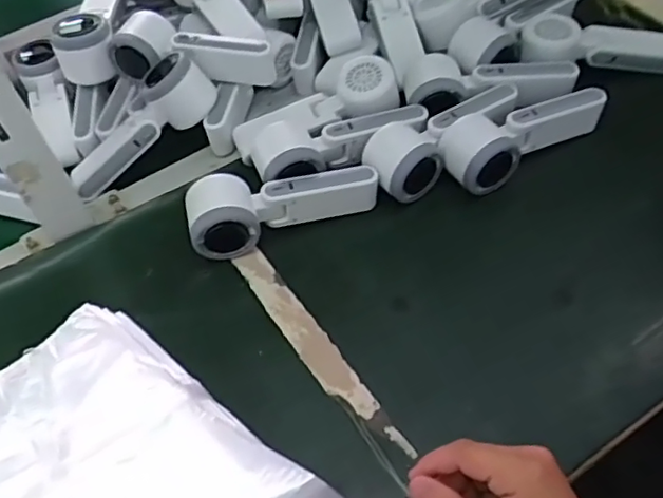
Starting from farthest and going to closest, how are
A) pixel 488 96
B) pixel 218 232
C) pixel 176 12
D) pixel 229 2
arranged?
pixel 176 12, pixel 229 2, pixel 488 96, pixel 218 232

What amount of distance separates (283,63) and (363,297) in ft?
0.862

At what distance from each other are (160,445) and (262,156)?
27.1 cm

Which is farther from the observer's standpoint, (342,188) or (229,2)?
(229,2)

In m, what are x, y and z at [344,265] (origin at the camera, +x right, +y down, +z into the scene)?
(0.014, 0.018, 0.695)

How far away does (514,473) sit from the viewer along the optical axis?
0.377m

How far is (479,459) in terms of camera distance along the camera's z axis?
0.383 metres

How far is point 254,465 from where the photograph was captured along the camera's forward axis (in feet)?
1.359

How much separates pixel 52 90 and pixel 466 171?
44.2 centimetres

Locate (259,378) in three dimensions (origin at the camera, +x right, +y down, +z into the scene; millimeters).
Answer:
(-56, 101, 498)

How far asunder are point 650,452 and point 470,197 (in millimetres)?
628

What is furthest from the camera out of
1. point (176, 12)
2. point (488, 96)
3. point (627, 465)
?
point (627, 465)

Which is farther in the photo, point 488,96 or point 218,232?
point 488,96

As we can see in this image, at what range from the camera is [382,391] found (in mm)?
721

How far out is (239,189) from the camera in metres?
0.557

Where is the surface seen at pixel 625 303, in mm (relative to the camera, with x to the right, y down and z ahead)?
(314, 58, 683)

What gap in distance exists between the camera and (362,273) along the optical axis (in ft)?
2.250

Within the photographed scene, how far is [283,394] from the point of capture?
489 mm

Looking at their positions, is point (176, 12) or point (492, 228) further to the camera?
point (176, 12)

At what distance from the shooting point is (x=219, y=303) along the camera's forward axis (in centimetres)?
53.3

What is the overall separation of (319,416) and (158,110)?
33.2 cm

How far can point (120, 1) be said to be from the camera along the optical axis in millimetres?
728

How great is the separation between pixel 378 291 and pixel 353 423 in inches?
8.81
